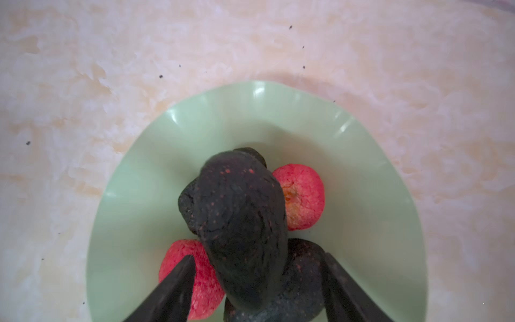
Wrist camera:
1. would 20 cm of forward travel leave the gripper short of the pale green fruit bowl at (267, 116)
(yes/no)
No.
2. How far ahead, along the approach direction, is the red fruit at (299, 179) from the gripper fingers?
About 6.0 cm.
3. How much should the claw move across and up or down to aim at the pale green fruit bowl?
Right by 1.2 cm; up by 5.1 cm.
4. Find the left/right offset of the red fruit at (299, 179) relative to the tips of the gripper.
Right by 3.6 cm.
